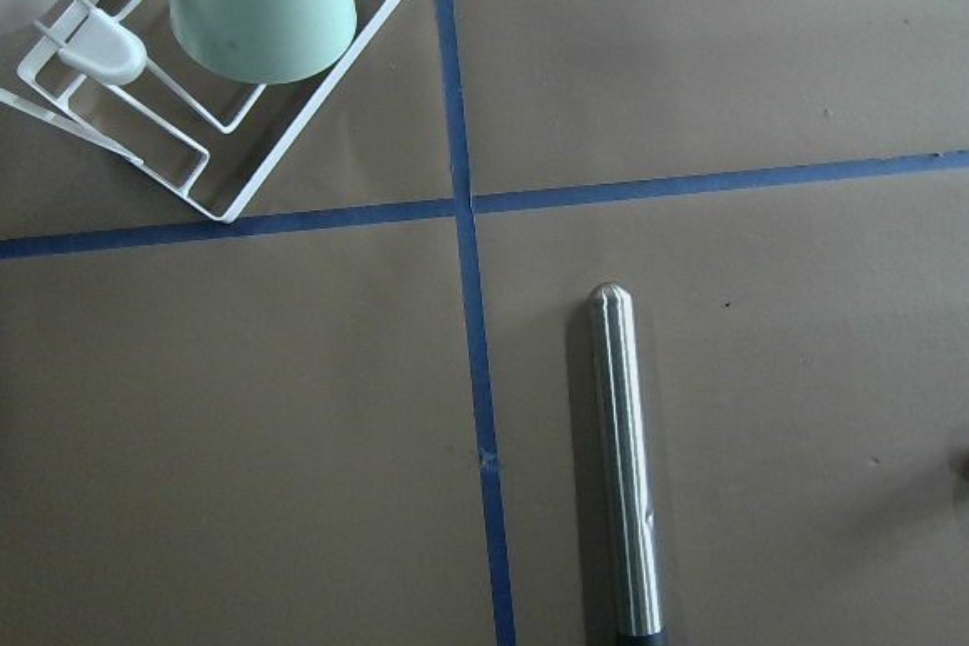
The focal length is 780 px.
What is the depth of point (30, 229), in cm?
39.7
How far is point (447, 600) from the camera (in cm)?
39.4
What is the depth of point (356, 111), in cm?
41.3
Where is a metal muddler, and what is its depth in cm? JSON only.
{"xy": [639, 613], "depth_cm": 38.3}
